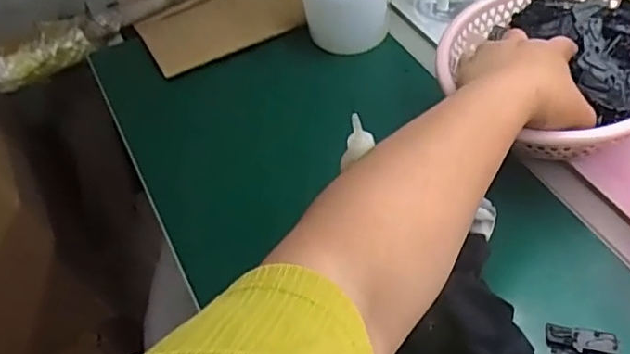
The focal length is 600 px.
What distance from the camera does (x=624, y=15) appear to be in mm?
503

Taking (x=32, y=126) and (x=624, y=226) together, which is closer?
(x=624, y=226)

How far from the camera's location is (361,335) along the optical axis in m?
0.267

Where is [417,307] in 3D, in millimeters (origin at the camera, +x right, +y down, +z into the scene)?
(57, 73, 326)

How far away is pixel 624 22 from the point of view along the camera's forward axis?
0.497m

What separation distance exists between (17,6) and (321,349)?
0.791 meters

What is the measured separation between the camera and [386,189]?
0.319m

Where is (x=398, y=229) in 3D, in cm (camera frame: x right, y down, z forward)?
(4.3, 2.7, 30.0)

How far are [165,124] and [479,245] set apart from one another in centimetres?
39.3

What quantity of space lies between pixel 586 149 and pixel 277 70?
0.371 m

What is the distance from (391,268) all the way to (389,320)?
0.100 feet

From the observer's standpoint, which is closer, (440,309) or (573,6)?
(440,309)

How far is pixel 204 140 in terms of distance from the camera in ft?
2.350

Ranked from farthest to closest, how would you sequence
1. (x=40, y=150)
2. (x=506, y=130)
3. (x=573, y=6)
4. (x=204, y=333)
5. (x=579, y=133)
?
(x=40, y=150) > (x=573, y=6) > (x=579, y=133) > (x=506, y=130) > (x=204, y=333)

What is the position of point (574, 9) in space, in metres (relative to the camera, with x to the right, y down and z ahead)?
(0.235, -0.152, 0.530)

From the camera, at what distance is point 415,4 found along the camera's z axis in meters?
0.691

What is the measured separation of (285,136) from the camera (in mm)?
725

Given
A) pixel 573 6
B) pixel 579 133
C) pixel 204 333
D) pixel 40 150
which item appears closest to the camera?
pixel 204 333

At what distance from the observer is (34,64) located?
0.729m

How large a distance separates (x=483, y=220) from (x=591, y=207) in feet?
0.356

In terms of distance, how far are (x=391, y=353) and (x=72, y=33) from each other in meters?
0.566

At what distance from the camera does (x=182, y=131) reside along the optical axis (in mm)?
706

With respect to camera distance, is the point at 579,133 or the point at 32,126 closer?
the point at 579,133
